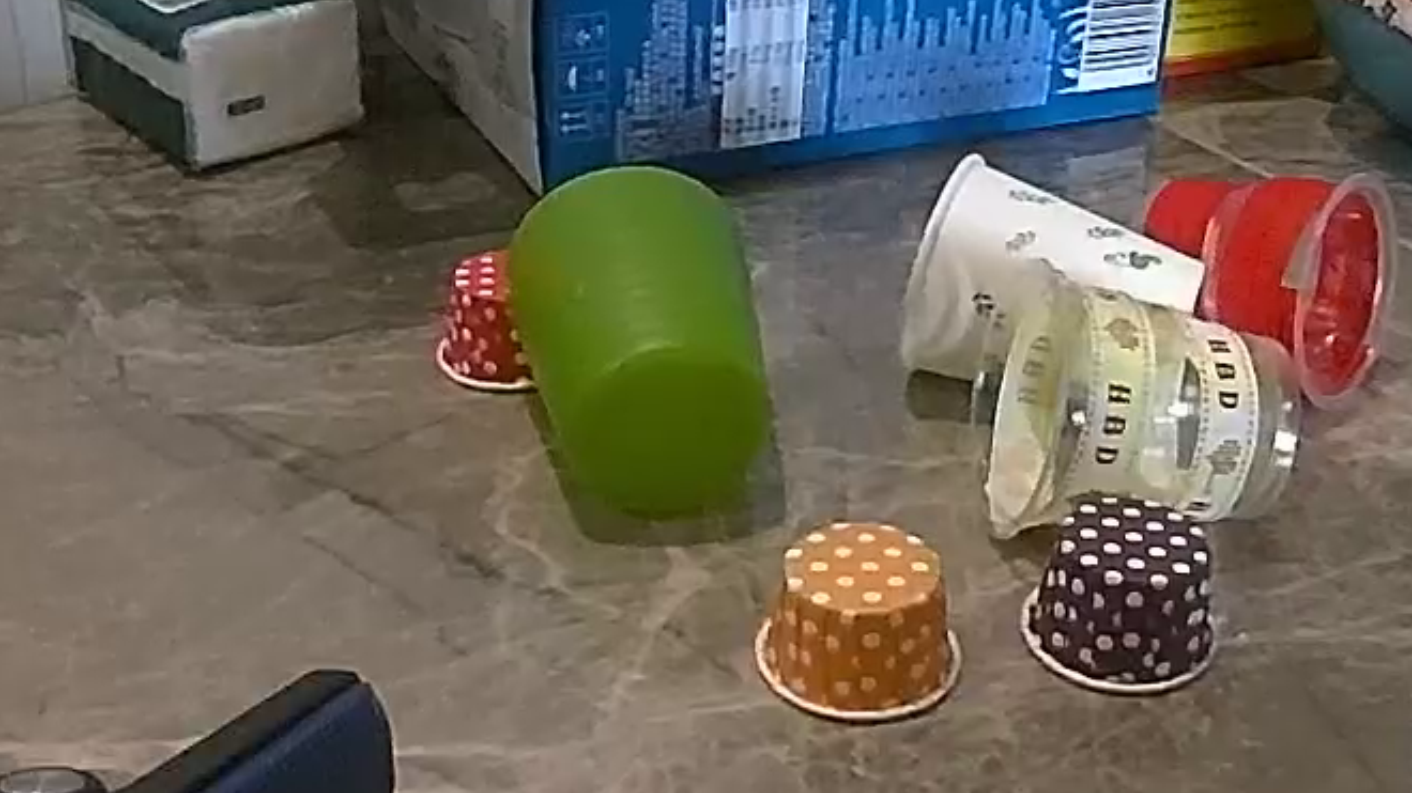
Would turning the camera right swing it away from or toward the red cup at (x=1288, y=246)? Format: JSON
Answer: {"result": "toward"}
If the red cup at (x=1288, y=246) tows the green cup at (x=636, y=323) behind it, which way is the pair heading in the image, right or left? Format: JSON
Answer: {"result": "right"}
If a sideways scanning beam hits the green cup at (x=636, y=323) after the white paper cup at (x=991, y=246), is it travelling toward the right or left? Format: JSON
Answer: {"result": "left"}
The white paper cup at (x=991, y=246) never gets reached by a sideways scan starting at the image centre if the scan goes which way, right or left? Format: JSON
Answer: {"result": "left"}
